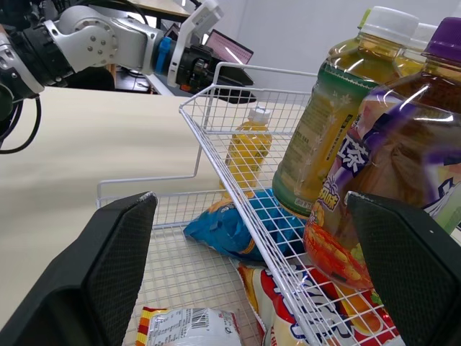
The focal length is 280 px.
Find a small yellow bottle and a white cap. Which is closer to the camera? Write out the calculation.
Small yellow bottle: at (248, 148), depth ≈ 38.0 cm
White cap: at (390, 24), depth ≈ 16.7 cm
Compare the depths: 16.7 < 38.0
Answer: white cap
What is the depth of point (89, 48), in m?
0.32
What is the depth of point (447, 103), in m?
0.13
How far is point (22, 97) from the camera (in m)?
0.31
